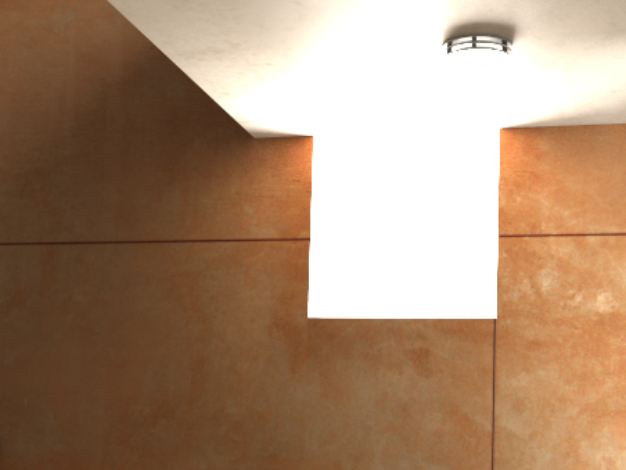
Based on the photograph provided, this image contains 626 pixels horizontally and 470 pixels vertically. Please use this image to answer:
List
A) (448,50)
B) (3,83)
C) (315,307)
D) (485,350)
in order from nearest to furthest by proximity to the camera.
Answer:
(448,50), (485,350), (315,307), (3,83)

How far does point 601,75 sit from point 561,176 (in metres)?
0.54

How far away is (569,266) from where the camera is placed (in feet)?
12.5

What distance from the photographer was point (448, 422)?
12.5 feet

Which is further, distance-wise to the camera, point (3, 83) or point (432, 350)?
point (3, 83)

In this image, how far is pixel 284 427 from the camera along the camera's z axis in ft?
12.9

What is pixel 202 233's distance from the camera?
162 inches

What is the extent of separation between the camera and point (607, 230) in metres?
3.81

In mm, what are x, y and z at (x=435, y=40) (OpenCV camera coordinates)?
(303, -480, 3146)

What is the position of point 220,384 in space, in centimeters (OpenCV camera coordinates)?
(-30, 49, 400)

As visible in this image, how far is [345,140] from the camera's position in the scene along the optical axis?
414 cm

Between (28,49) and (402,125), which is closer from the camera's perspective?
(402,125)

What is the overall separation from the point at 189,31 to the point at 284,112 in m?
0.76

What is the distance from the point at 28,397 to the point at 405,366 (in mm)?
1304

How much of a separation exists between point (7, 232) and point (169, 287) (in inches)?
25.3

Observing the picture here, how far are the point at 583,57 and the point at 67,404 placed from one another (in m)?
2.03

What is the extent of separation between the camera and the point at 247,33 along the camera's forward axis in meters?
3.12

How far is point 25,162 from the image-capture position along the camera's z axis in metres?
4.31

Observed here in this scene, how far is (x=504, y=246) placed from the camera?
3.88m

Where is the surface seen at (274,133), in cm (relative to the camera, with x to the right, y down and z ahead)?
(-13, -33, 407)

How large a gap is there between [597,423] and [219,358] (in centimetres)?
121

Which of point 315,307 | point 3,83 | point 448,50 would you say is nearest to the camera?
point 448,50

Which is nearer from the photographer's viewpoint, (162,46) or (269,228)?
(162,46)
